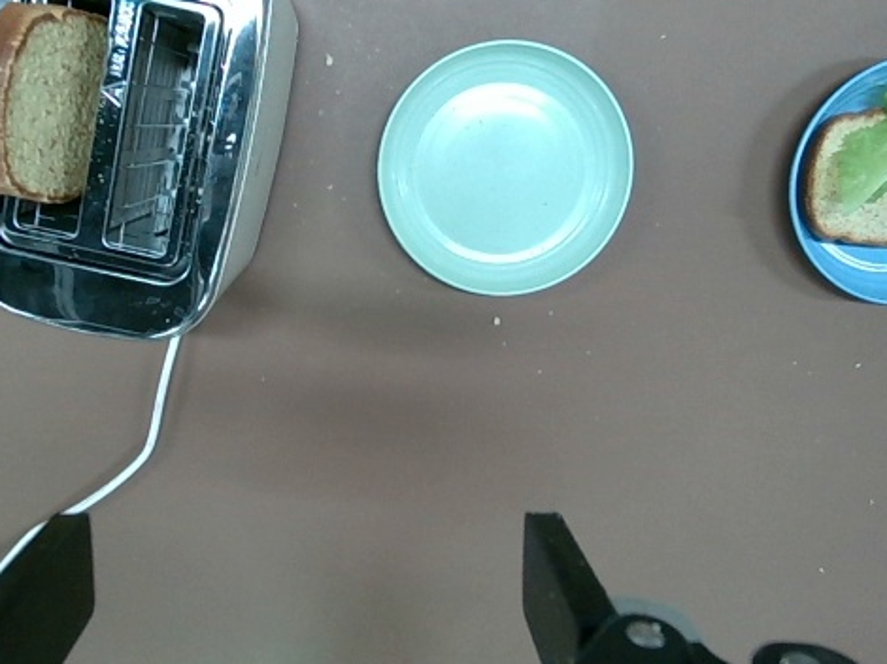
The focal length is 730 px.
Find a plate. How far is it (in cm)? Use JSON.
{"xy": [504, 168], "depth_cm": 58.7}
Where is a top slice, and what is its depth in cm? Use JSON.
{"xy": [42, 55], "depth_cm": 37.3}
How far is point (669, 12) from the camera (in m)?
0.573
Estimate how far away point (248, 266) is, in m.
0.607
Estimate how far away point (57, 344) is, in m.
0.620
